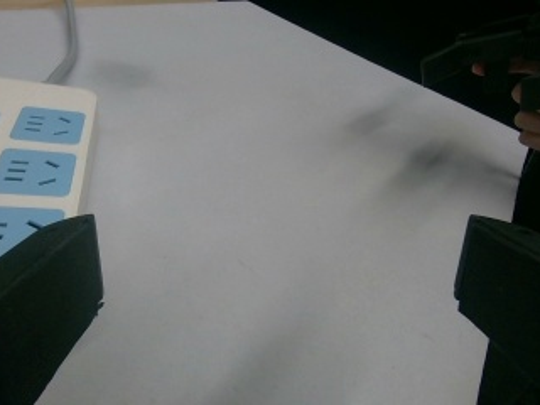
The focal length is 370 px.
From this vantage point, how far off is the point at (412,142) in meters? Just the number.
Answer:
0.400
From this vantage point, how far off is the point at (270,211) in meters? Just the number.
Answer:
0.248
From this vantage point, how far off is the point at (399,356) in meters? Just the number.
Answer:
0.194
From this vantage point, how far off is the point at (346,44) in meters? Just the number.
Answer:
0.653
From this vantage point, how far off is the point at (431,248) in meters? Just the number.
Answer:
0.271
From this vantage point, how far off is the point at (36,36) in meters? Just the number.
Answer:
0.325
